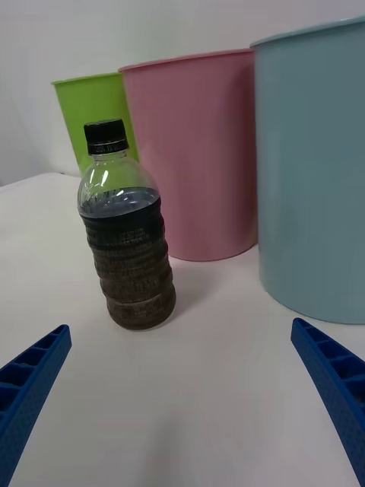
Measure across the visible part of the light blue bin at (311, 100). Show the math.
Physical size: about 21.7 cm
Edge pixels: (308, 28), (308, 315)
Size in the image = 315 - 28 = 287 px
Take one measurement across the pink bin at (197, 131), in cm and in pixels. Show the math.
Physical size: about 21.7 cm
Edge pixels: (185, 57), (215, 258)
Size in the image = sqrt((215 - 185)^2 + (258 - 57)^2) = 203 px
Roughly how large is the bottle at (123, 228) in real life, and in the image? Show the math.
Physical size: about 18.2 cm
Edge pixels: (106, 120), (139, 329)
Size in the image = sqrt((139 - 106)^2 + (329 - 120)^2) = 212 px
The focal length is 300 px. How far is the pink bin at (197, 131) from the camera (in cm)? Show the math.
Depth = focal length * physical size / size in the image = 300 * 21.7 / 203 = 32.1 cm
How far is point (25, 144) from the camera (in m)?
0.927
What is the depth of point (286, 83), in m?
0.197
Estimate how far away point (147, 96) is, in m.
0.291
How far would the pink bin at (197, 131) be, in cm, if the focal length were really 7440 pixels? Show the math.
Depth = focal length * physical size / size in the image = 7440 * 21.7 / 203 = 795.3 cm
